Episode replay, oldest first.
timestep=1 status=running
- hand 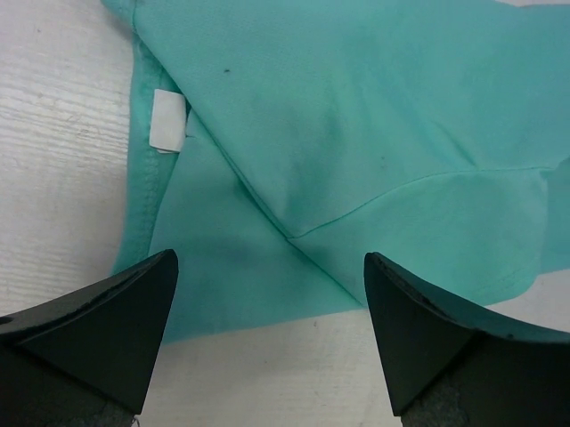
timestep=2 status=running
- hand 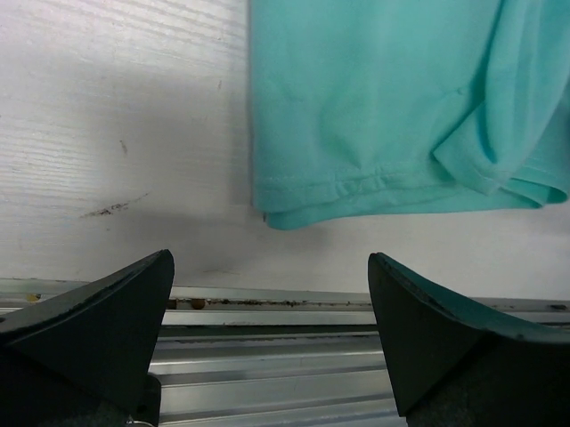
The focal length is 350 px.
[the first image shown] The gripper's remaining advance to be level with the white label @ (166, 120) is 2.2 in.
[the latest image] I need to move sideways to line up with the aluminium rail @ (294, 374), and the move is 0.5 in right.
